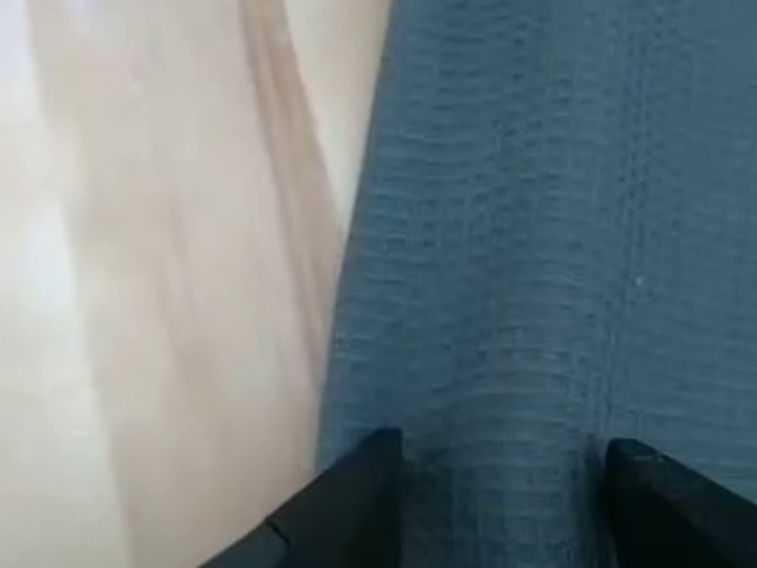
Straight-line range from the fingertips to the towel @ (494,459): 4 millimetres.
